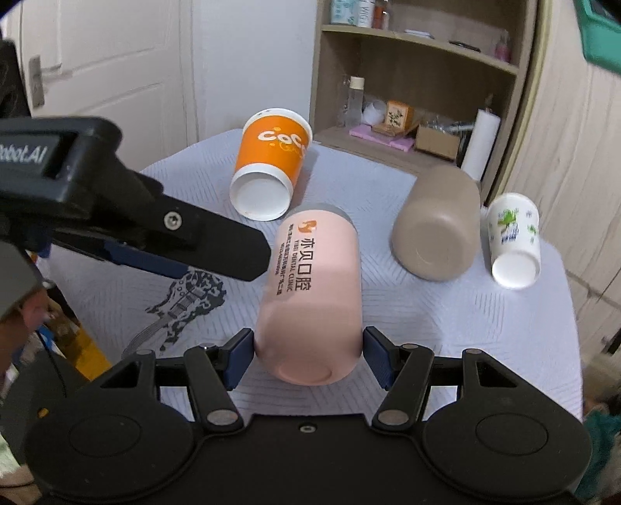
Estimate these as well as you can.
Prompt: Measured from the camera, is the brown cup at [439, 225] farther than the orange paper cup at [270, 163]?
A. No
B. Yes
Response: A. No

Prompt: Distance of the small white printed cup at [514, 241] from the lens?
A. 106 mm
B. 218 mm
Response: B. 218 mm

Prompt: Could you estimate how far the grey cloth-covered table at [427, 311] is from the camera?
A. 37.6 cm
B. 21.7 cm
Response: B. 21.7 cm

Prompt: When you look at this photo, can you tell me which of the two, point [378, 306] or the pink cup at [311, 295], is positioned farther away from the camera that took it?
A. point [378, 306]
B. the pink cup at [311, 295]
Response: A. point [378, 306]

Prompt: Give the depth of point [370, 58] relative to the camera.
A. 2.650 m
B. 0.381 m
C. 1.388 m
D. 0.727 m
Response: D. 0.727 m

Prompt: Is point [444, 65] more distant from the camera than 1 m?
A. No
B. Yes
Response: A. No

